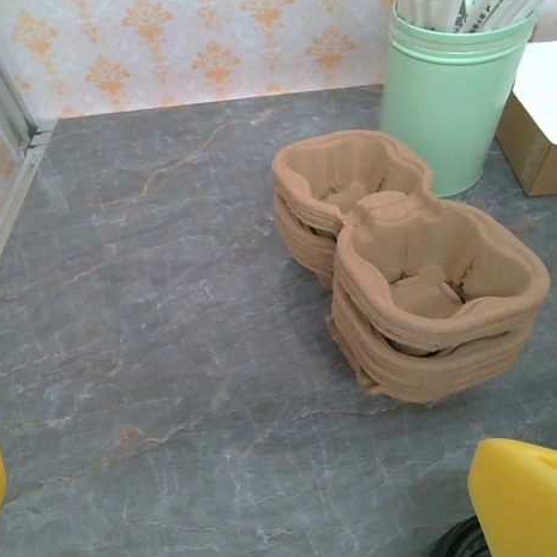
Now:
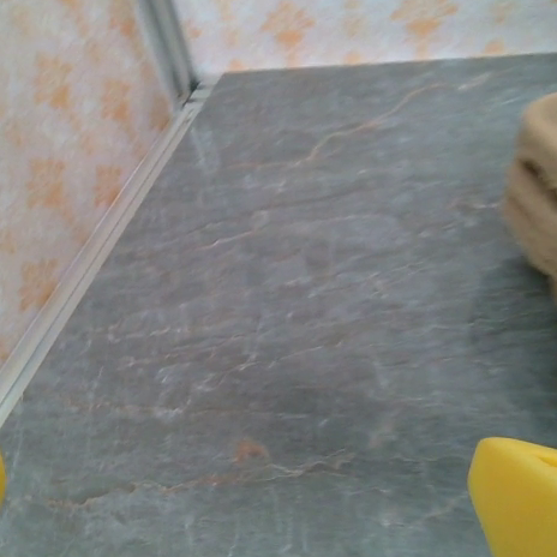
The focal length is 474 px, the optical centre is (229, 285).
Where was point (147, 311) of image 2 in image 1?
[26, 345]
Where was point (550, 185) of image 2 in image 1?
[291, 211]
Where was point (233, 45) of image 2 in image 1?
[62, 94]
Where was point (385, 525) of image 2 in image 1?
[228, 457]
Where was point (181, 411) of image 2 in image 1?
[70, 417]
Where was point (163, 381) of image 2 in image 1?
[51, 398]
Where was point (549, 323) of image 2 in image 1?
[319, 297]
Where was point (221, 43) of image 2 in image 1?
[51, 93]
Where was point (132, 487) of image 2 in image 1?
[41, 485]
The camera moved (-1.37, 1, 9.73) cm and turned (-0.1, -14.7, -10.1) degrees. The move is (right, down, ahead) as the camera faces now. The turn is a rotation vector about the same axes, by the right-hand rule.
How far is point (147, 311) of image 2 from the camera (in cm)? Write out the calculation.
Same point in image 1: (26, 345)
Lens distortion: small
Corrected for the turn = (26, 345) rotated by (0.1, 14.7, 10.1) degrees = (151, 316)
Shift in y = 316 - 311 = 5 px, too small to triangulate
Depth by eye ≈ 35.4 cm
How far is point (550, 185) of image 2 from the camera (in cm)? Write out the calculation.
Same point in image 1: (291, 211)
Lens distortion: small
Corrected for the turn = (291, 211) rotated by (0.1, 14.7, 10.1) degrees = (435, 229)
Shift in x = 435 - 550 = -115 px
Pixels from centre = 435 - 229 = 206 px
Depth = (focal length * move right - pixels from centre * move ahead) / shift = (474 * (-1.37) - 206 * 9.73) / (-115) = (-649.38 - 2004.38) / (-115) = -2653.76 / (-115) = 23.1 cm
